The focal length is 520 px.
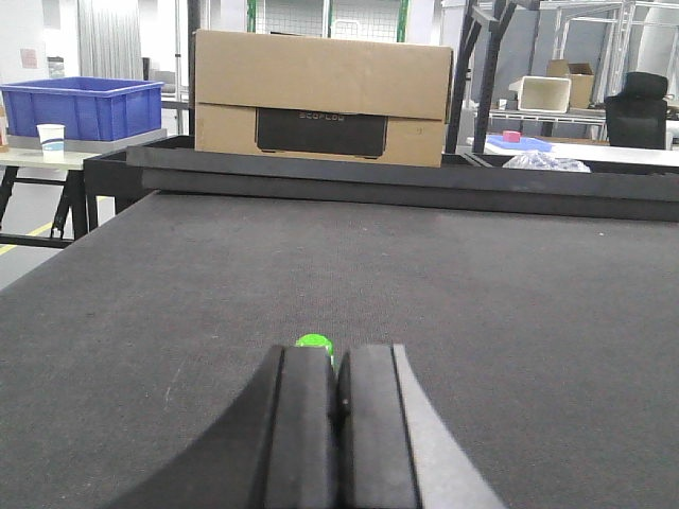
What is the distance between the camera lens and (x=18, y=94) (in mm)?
1464

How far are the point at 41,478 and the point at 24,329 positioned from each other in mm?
205

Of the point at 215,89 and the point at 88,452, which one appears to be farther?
the point at 215,89

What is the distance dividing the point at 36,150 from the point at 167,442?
4.525ft

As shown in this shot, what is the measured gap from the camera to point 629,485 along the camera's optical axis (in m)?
0.33

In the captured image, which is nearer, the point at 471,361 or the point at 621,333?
the point at 471,361

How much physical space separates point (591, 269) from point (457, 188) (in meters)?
0.31

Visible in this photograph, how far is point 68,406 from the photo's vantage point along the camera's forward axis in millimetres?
370

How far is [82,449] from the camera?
1.086 ft

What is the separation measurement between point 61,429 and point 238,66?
28.62 inches

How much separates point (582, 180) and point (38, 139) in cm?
139.9

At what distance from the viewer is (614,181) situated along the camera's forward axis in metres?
0.96

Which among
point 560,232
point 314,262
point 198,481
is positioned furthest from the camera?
point 560,232

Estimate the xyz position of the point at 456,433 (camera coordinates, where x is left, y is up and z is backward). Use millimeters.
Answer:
(-89, -140, -363)

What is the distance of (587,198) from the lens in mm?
971

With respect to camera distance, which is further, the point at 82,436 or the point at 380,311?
the point at 380,311

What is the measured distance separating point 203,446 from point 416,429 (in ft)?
0.11

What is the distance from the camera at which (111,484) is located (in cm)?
30.6

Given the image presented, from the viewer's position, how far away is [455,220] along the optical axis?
0.91m

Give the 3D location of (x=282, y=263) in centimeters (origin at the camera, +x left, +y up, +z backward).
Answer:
(5.7, -4.2, -65.9)

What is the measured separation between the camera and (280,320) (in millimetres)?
511

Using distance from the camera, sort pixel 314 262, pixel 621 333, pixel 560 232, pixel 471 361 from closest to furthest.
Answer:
pixel 471 361 → pixel 621 333 → pixel 314 262 → pixel 560 232

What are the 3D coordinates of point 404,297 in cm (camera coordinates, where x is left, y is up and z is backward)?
(-8.6, -7.4, -58.1)
